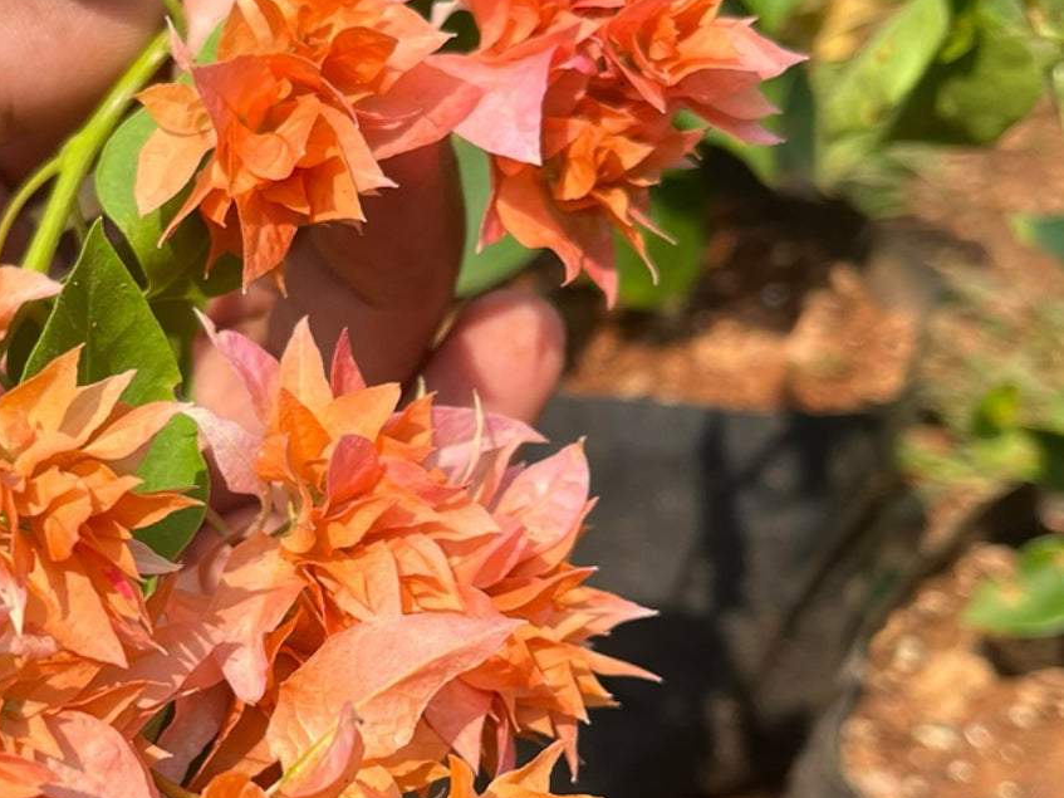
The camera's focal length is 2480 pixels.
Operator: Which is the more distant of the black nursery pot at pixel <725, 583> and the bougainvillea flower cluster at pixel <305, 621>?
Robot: black nursery pot
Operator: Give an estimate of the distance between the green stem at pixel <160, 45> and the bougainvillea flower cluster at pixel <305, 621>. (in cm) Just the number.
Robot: 8.2
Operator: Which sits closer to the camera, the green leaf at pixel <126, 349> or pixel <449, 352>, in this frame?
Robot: green leaf at pixel <126, 349>
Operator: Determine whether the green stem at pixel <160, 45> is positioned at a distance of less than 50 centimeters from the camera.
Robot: Yes.
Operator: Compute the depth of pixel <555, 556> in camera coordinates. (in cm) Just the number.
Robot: 28.0
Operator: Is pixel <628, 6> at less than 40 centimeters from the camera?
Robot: Yes.
